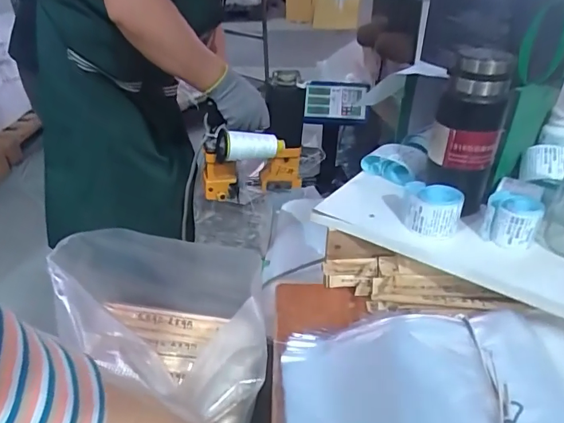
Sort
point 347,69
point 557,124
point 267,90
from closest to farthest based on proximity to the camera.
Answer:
point 557,124 → point 267,90 → point 347,69

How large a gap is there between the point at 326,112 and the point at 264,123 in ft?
2.32

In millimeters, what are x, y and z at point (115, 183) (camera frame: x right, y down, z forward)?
(-376, -63, 991)

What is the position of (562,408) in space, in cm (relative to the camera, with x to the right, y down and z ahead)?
(28.5, 20.1, 48.6)

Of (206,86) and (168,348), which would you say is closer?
(168,348)

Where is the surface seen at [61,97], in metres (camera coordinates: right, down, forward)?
(-0.442, -0.228, 0.869)

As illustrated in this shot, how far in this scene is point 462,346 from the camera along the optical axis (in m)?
0.53

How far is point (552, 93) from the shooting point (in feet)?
2.21

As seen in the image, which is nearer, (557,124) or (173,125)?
(557,124)

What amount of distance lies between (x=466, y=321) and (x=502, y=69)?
300mm

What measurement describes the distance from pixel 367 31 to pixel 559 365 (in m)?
1.19

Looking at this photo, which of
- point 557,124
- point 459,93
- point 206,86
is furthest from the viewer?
point 206,86

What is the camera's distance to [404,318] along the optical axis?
56.9cm

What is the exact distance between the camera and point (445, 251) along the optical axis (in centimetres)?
59.4

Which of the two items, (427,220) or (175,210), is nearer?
(427,220)

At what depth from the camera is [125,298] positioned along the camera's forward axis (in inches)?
27.42

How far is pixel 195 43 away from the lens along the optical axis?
75.4 cm

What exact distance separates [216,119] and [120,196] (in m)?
0.32

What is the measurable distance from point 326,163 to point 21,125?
145.6cm

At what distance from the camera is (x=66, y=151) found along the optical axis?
0.94 m

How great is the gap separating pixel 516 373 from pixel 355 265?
0.781 ft

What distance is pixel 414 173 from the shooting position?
70.9cm

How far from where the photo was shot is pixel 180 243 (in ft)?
2.02
